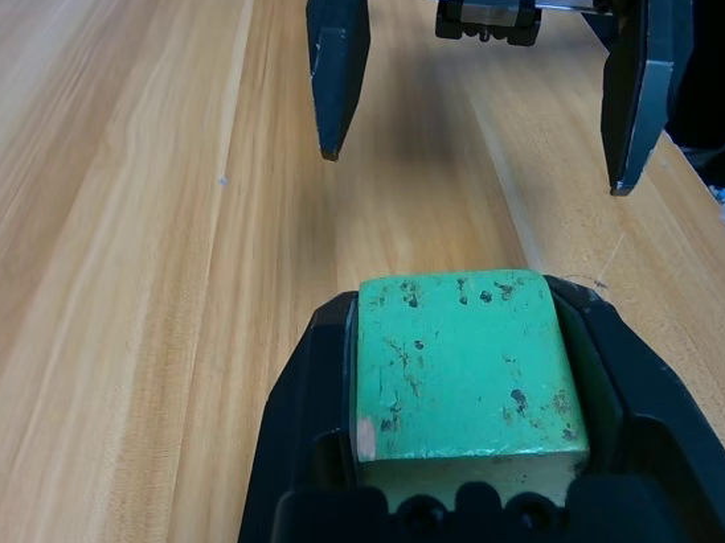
Can you see whether the spot at pixel <265, 17> or the spot at pixel <250, 98> is farther from the camera? the spot at pixel <265, 17>
the camera and the spot at pixel <549, 176> less than 0.52 metres apart? yep
Figure out whether the spot at pixel <548, 436> or the spot at pixel <291, 9> is nearer the camera. the spot at pixel <548, 436>
what is distance of the spot at pixel <554, 345> to the camera
Use m. around 0.097 metres
Measure the straight-line distance from the spot at pixel <548, 436> to the spot at pixel <549, 176>. Use m. around 0.192 metres
i need the depth for the spot at pixel <322, 163>
Use m. around 0.278 metres
